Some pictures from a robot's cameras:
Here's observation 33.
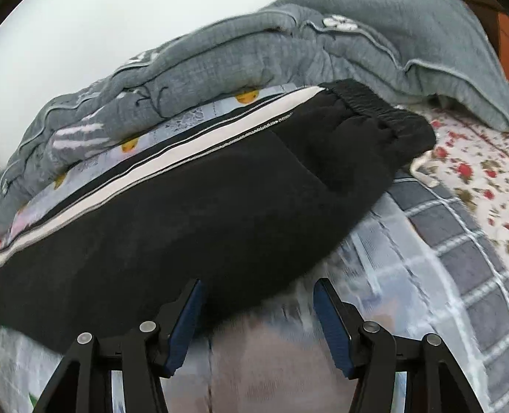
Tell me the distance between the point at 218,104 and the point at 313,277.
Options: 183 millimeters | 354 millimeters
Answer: 354 millimeters
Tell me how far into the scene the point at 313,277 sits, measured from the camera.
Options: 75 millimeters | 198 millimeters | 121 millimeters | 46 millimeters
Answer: 121 millimeters
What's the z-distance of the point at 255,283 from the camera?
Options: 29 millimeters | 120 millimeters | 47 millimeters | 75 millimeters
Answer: 120 millimeters
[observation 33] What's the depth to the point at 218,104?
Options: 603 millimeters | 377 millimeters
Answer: 377 millimeters
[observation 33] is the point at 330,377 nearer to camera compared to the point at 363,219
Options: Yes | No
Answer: Yes
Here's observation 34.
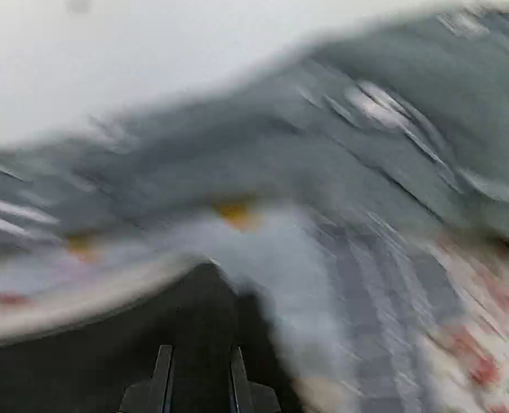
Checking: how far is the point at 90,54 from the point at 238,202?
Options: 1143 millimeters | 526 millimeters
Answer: 526 millimeters
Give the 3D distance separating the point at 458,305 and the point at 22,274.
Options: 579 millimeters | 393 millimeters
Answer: 579 millimeters
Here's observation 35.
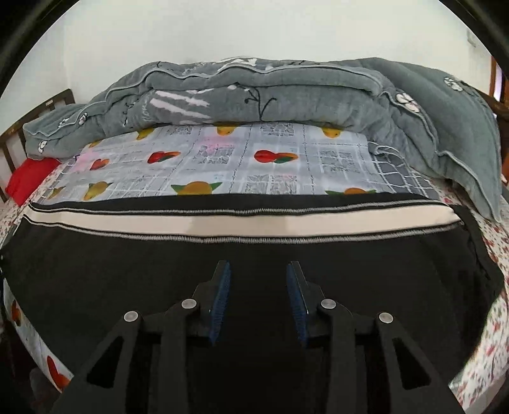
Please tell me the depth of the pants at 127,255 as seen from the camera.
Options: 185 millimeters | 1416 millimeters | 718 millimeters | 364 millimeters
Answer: 185 millimeters
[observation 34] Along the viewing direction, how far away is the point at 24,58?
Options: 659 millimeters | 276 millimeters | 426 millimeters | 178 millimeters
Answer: 659 millimeters
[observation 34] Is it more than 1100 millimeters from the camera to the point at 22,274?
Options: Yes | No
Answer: No
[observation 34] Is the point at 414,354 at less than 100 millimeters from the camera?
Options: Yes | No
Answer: No
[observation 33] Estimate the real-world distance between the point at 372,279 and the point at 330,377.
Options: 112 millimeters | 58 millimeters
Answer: 58 millimeters
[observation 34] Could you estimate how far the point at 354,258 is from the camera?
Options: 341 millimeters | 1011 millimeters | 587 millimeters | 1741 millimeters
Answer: 341 millimeters
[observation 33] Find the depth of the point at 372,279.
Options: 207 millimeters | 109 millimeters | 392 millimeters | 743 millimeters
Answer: 109 millimeters
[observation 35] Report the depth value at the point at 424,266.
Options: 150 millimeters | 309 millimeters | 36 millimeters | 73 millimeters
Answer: 150 millimeters
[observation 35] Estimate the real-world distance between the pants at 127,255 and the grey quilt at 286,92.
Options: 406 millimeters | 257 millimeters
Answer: 406 millimeters
